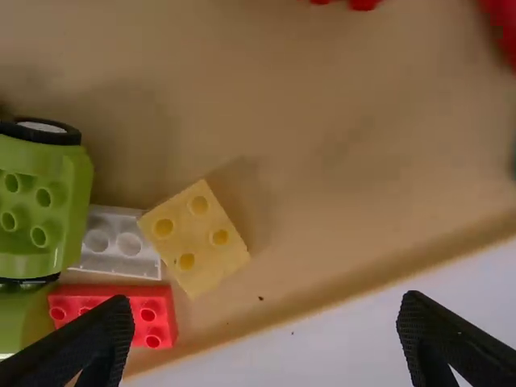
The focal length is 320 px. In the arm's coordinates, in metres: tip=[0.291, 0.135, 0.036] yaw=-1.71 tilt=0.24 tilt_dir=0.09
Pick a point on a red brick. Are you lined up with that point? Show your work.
Red brick: at (153, 315)
Going straight down, the gripper lands at: (273, 237)
Offset right in the picture ≈ -0.063 m
Offset up in the picture ≈ -0.042 m
Picture right, in the arm's axes = (cos(yaw), sin(yaw)) = (cos(-1.71), sin(-1.71)) = (-0.139, -0.990)
Picture up, in the arm's axes = (-sin(yaw), cos(yaw)) = (0.990, -0.139)
Move = offset right * picture right + offset up * picture up = -0.063 * (-0.139, -0.990) + (-0.042) * (0.990, -0.139) = (-0.033, 0.068) m
Goal = tip + move = (0.291, 0.135) + (-0.033, 0.068) = (0.258, 0.203) m
Distance to move = sqrt((-0.033)^2 + 0.068^2) = 0.076 m
Lined up (within 0.02 m)? 0.076 >= 0.02, so no
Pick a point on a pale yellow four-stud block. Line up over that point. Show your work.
Pale yellow four-stud block: at (196, 235)
Going straight down, the gripper lands at: (273, 237)
Offset right in the picture ≈ -0.032 m
Offset up in the picture ≈ 0.010 m
Picture right, in the arm's axes = (cos(yaw), sin(yaw)) = (cos(-1.71), sin(-1.71)) = (-0.139, -0.990)
Picture up, in the arm's axes = (-sin(yaw), cos(yaw)) = (0.990, -0.139)
Move = offset right * picture right + offset up * picture up = -0.032 * (-0.139, -0.990) + 0.010 * (0.990, -0.139) = (0.014, 0.030) m
Goal = tip + move = (0.291, 0.135) + (0.014, 0.030) = (0.305, 0.165) m
Distance to move = sqrt(0.014^2 + 0.030^2) = 0.033 m
Already lined up (within 0.02 m)? 0.033 >= 0.02, so no
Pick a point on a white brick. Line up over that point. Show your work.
White brick: at (120, 242)
Going straight down, the gripper lands at: (273, 237)
Offset right in the picture ≈ -0.074 m
Offset up in the picture ≈ 0.000 m
Picture right, in the arm's axes = (cos(yaw), sin(yaw)) = (cos(-1.71), sin(-1.71)) = (-0.139, -0.990)
Picture up, in the arm's axes = (-sin(yaw), cos(yaw)) = (0.990, -0.139)
Move = offset right * picture right + offset up * picture up = -0.074 * (-0.139, -0.990) + 0.000 * (0.990, -0.139) = (0.010, 0.073) m
Goal = tip + move = (0.291, 0.135) + (0.010, 0.073) = (0.301, 0.208) m
Distance to move = sqrt(0.010^2 + 0.073^2) = 0.074 m
Already lined up (within 0.02 m)? 0.074 >= 0.02, so no
